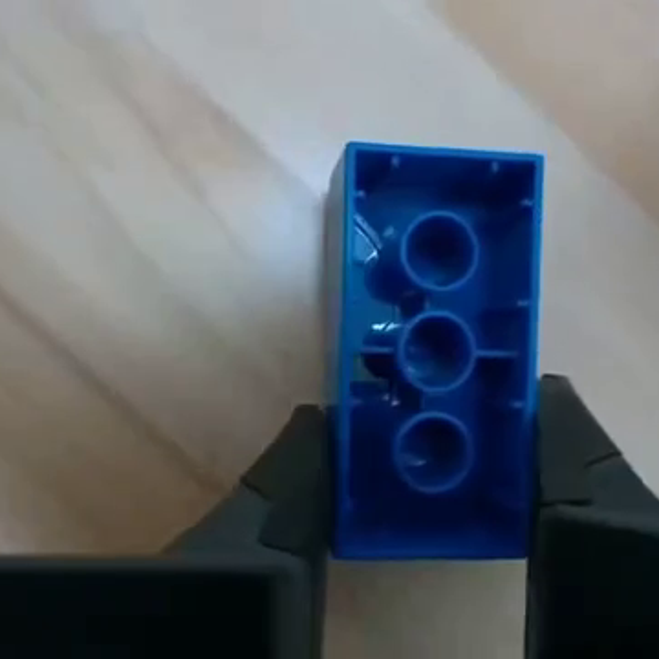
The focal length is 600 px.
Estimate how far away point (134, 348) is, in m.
0.116
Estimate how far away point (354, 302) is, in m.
0.095
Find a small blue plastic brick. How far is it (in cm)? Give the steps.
Position in the image: (431, 207)
Edges: (424, 557), (435, 149)
Size in the image = sqrt((435 - 424)^2 + (557 - 149)^2) = 408 px
Actual size ≈ 6.2 cm
Distance = focal length * actual size / size in the image = 600 * 6.2 / 408 = 9.1 cm
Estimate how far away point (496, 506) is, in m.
0.075
